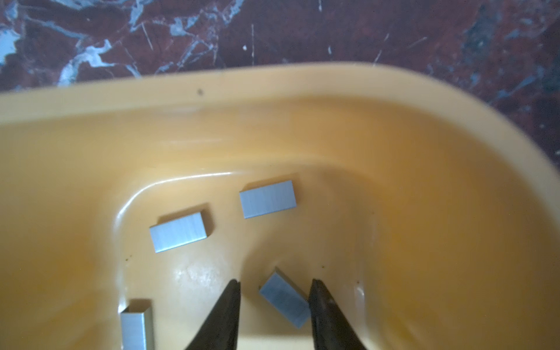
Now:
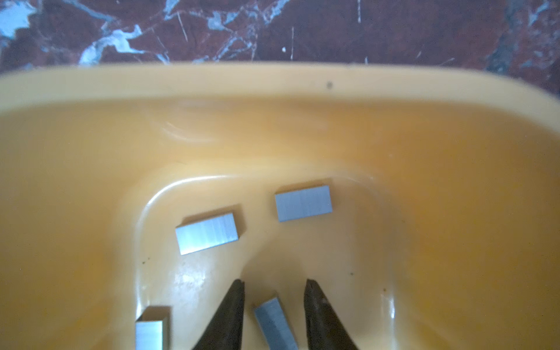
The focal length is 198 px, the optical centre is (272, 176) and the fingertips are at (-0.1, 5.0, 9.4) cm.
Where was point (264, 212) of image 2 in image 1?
[231, 210]
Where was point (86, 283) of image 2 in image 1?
[70, 279]
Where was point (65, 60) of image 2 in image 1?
[47, 79]
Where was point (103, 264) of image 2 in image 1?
[87, 263]
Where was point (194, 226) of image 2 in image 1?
[165, 225]
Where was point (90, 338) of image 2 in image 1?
[79, 327]
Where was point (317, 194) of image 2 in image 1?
[281, 190]
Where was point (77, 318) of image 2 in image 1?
[64, 310]
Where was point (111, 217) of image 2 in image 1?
[91, 220]
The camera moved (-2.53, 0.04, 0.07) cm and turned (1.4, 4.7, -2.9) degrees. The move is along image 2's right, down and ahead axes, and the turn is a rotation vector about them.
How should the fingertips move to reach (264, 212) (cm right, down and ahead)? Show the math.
Match in image 1: (231, 210)
Lens distortion: small
With the camera's turn undone = (231, 210) rotated by (-1.4, -4.7, 2.9) degrees = (212, 213)
Disparity in x = 212 - 264 = -52 px
Pixels from centre = 212 - 272 = -60 px
Depth = (focal length * move right - pixels from centre * move ahead) / disparity = (198 * (-2.53) - (-60) * 0.07) / (-52) = (-500.94 - (-4.2)) / (-52) = -496.74 / (-52) = 9.6 cm
Right of the camera = (x - centre x) * depth / focal length = (264 - 272) * 9.6 / 198 = -0.4 cm
Down from the camera = (y - centre y) * depth / focal length = (212 - 176) * 9.6 / 198 = 1.7 cm
From the fingertips = (right, down, depth) - fingertips = (-0.4, 1.7, 9.6) - (-0.1, 5.0, 9.4) = (-0.3, -3.3, 0.2) cm
Between the fingers? no
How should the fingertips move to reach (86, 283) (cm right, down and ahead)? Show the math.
Match in image 1: (70, 279)
Lens distortion: small
With the camera's turn undone = (70, 279) rotated by (-1.4, -4.7, 2.9) degrees = (25, 284)
Disparity in x = 25 - 86 = -61 px
Pixels from centre = 25 - 272 = -247 px
Depth = (focal length * move right - pixels from centre * move ahead) / disparity = (198 * (-2.53) - (-247) * 0.07) / (-61) = (-500.94 - (-17.29)) / (-61) = -483.65 / (-61) = 7.9 cm
Right of the camera ~ -7.5 cm
Down from the camera ~ 4.0 cm
From the fingertips = (right, down, depth) - fingertips = (-7.5, 4.0, 7.9) - (-0.1, 5.0, 9.4) = (-7.4, -1.0, -1.5) cm
Between the fingers? no
